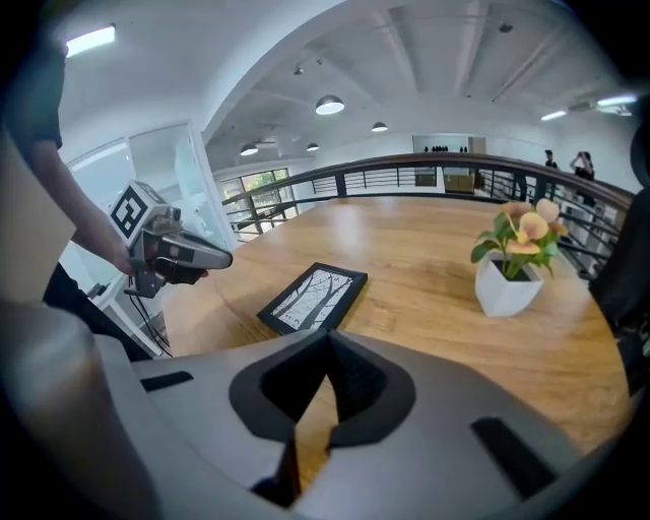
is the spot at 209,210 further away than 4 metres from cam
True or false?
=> False.
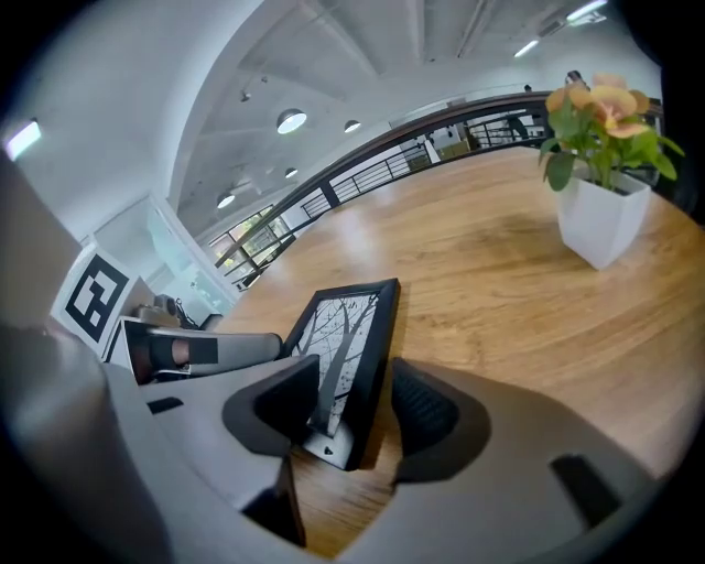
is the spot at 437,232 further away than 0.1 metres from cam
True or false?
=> True.
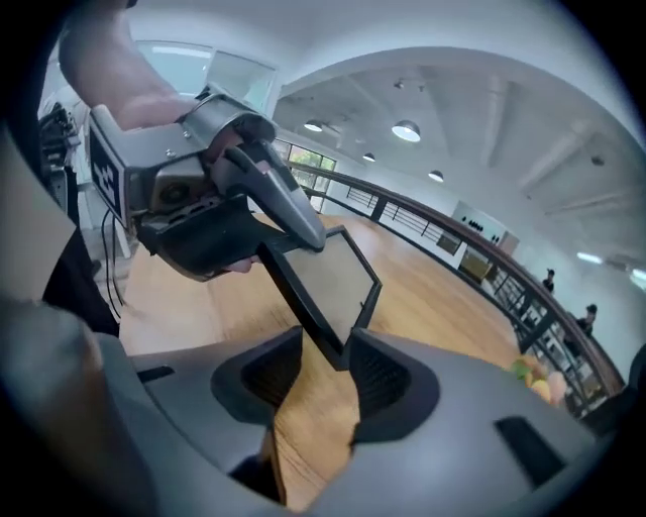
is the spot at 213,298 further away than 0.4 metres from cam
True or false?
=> False.
